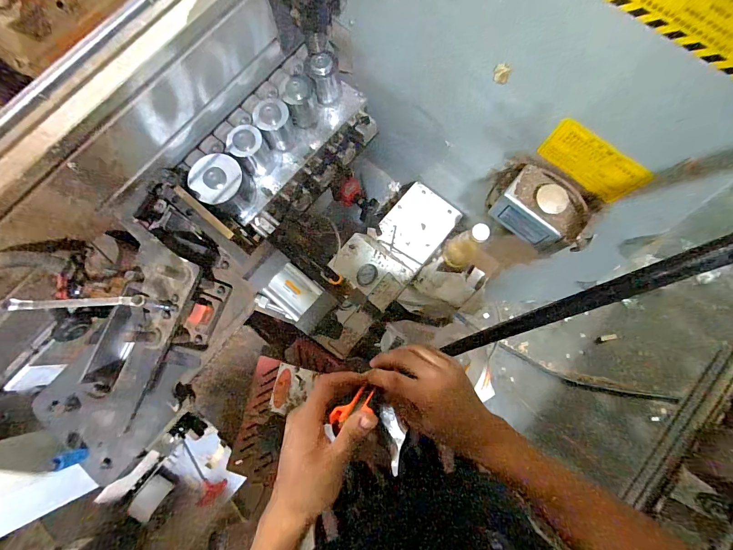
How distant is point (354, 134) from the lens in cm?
69.9

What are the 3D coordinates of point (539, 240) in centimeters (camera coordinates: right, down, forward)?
(30.7, -6.1, 59.9)

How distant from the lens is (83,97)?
438mm

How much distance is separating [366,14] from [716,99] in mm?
513

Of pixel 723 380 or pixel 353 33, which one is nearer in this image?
pixel 353 33

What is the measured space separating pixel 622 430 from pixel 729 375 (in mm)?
474

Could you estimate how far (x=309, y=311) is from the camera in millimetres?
552

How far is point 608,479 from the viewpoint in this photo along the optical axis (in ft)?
4.085

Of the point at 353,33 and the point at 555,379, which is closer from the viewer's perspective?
the point at 353,33

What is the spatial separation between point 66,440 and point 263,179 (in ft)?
1.929

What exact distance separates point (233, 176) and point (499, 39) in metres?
0.528

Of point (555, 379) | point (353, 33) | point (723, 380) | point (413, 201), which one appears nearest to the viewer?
point (353, 33)

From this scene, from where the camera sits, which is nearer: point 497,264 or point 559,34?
point 559,34

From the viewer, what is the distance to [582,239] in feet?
1.914

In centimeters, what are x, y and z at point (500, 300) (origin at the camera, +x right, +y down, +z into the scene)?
(61.4, 11.7, 154.8)

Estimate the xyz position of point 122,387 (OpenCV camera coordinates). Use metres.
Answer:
(-0.359, 0.166, 0.498)

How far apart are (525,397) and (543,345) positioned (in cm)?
23.9

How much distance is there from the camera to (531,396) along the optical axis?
146.2cm

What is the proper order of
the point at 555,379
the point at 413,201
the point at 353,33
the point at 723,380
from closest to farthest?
1. the point at 353,33
2. the point at 413,201
3. the point at 723,380
4. the point at 555,379

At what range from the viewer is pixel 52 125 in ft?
1.411

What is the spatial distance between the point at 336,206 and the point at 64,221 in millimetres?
481

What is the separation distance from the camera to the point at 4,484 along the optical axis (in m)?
0.512

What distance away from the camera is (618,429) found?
132.3 cm
